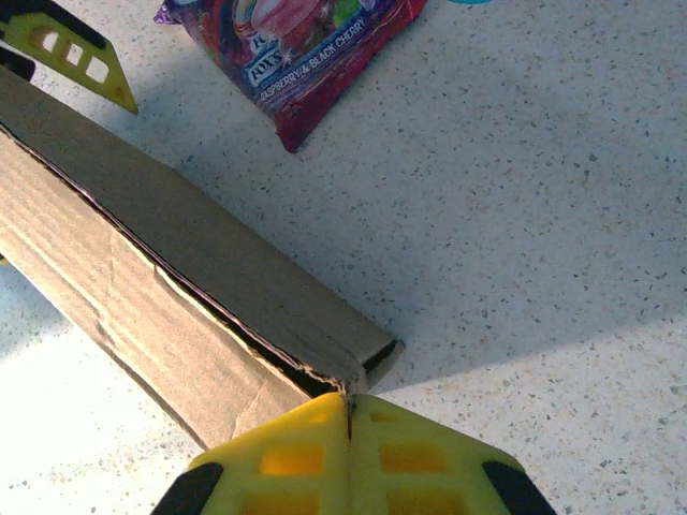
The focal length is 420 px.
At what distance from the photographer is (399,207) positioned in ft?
0.843

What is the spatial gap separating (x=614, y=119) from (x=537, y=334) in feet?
0.417

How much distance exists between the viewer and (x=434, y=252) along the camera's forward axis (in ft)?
0.820

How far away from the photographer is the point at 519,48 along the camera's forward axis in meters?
0.247

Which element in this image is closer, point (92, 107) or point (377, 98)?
point (377, 98)

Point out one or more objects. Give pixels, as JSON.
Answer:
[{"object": "box", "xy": [162, 291]}]

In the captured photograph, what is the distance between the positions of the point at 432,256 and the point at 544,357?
0.274 ft

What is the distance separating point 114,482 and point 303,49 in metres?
0.312

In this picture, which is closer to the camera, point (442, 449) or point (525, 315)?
point (442, 449)

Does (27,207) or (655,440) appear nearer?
(27,207)

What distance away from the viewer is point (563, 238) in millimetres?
233

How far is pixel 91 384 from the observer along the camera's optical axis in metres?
0.300

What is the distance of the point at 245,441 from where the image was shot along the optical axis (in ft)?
0.232

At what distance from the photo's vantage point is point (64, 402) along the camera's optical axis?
0.999 ft

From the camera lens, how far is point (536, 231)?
0.237 metres

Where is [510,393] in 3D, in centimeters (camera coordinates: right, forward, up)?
(9.2, 23.4, -7.4)

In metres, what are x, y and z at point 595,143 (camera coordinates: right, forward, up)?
(0.140, 0.233, 0.066)

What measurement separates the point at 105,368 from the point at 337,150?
8.85 inches
